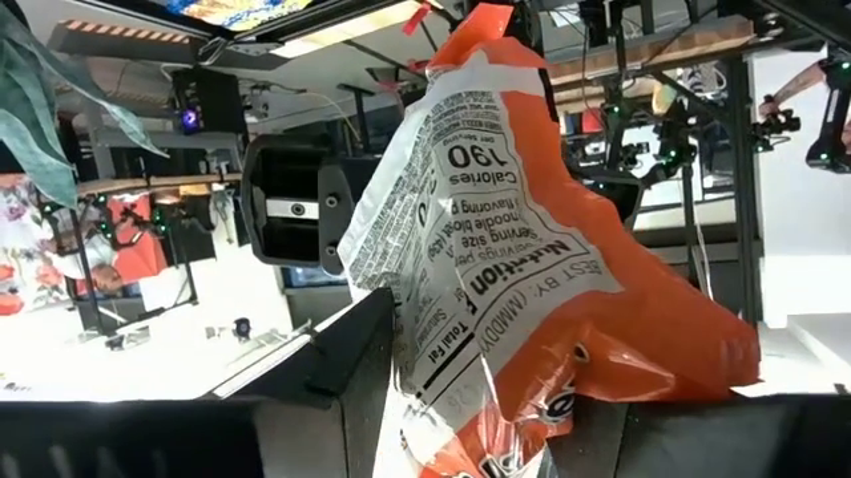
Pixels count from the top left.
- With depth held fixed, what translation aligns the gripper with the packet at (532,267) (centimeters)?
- 1.0 cm to the right, 2.2 cm up
